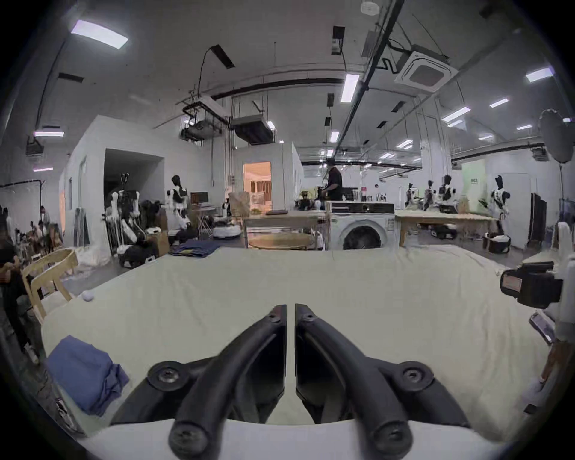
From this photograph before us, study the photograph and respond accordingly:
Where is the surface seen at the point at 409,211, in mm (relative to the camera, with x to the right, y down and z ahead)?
(1336, -205, 1562)

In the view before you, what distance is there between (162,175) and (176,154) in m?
0.875

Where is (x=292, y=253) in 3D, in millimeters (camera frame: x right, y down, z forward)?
(28, 131, 953)

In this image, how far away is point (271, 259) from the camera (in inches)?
33.94

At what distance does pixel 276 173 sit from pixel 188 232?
406.5 cm

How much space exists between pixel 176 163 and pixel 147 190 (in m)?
1.225

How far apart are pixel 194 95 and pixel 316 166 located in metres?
6.337

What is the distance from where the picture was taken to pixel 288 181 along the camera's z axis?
626.8 centimetres

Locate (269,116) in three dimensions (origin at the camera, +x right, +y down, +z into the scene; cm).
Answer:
(-87.5, -564.5, 717.7)

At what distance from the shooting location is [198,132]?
4659mm

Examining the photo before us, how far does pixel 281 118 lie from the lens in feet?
24.605

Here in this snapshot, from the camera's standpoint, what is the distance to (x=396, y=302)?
16.06 inches

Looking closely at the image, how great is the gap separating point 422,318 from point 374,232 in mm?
1163

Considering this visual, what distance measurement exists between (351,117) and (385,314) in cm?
622.3

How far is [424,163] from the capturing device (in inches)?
193.52

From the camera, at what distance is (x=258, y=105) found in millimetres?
6219

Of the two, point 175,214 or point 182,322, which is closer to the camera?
point 182,322

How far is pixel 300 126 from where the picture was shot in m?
8.026

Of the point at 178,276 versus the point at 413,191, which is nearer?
the point at 178,276

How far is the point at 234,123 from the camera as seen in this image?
179.42 inches

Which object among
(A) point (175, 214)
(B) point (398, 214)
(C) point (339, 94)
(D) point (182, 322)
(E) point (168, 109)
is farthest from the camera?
(C) point (339, 94)

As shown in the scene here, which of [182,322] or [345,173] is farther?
[345,173]

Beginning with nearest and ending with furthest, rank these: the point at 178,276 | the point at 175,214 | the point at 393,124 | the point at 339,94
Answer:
the point at 178,276 < the point at 175,214 < the point at 339,94 < the point at 393,124
